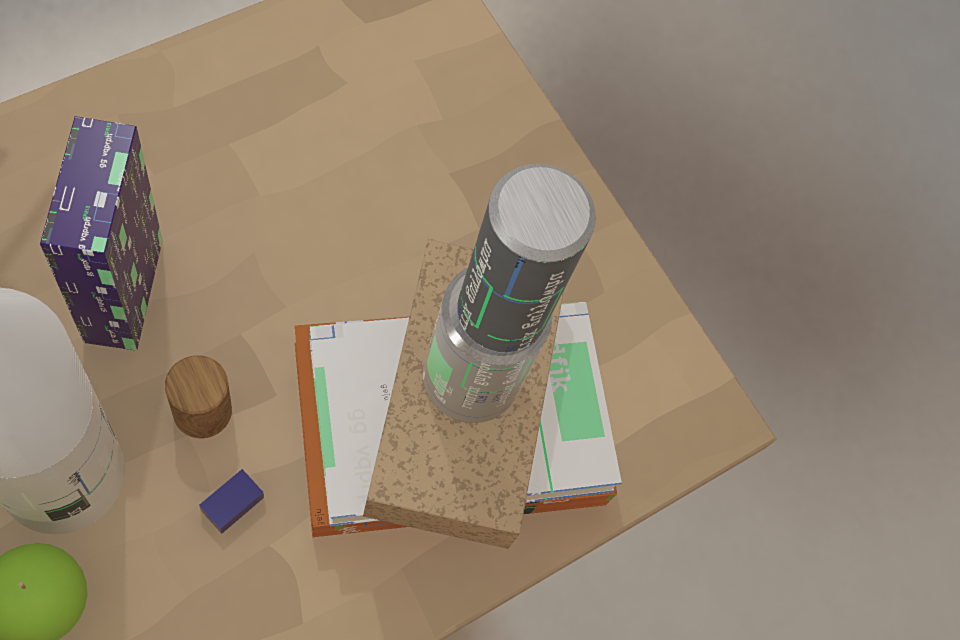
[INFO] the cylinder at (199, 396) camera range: 84.6 cm.
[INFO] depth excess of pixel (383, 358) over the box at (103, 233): 11.6 cm.
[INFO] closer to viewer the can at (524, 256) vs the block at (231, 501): The can.
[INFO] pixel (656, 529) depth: 166.3 cm.
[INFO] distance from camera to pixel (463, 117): 103.1 cm.
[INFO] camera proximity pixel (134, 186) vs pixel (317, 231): Pixel (134, 186).
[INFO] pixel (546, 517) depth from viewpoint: 91.3 cm.
